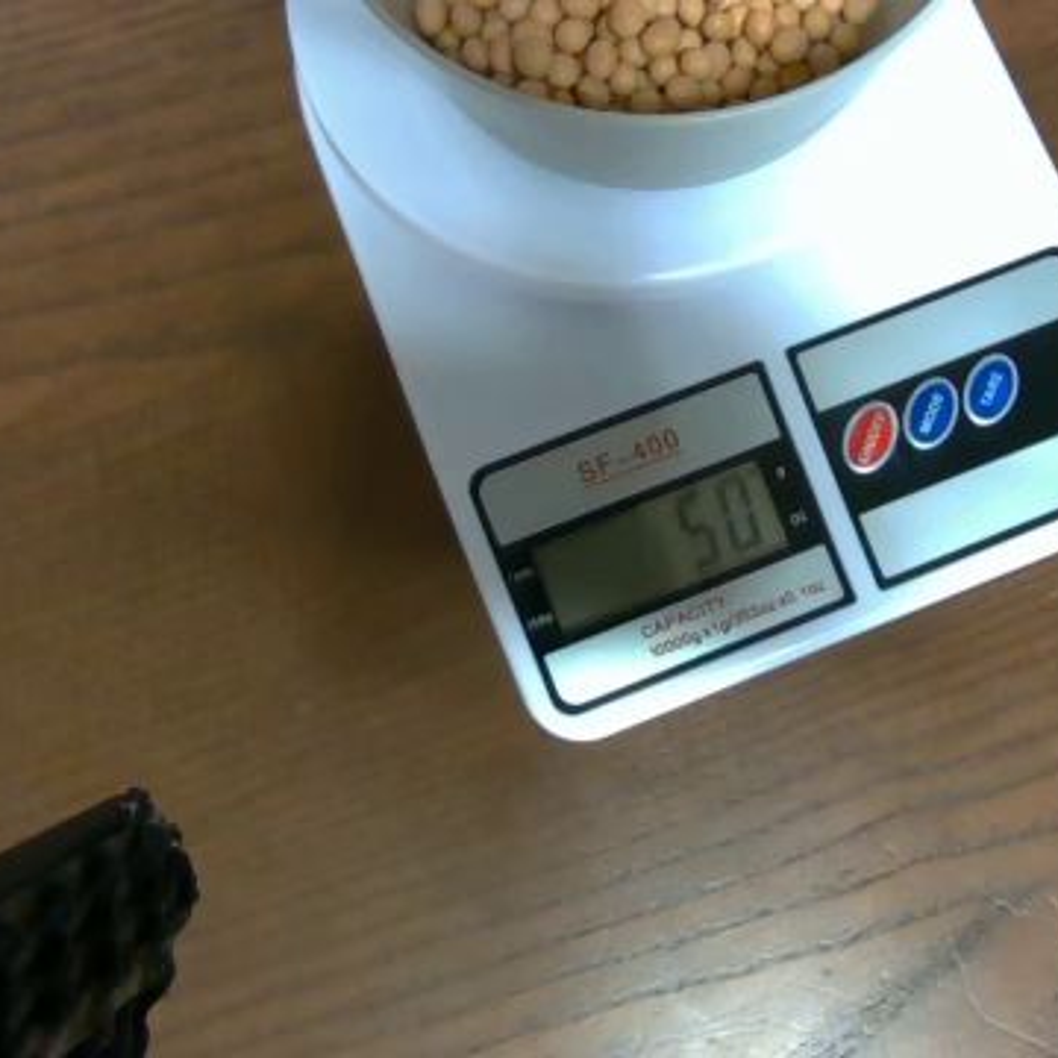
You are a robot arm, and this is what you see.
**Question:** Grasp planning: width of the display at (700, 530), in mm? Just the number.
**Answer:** 19

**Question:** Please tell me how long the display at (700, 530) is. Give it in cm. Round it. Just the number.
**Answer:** 5

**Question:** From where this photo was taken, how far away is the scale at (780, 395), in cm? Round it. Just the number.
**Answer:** 21

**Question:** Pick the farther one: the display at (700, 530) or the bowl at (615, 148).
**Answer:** display

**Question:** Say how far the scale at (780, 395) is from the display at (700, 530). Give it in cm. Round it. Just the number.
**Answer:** 3

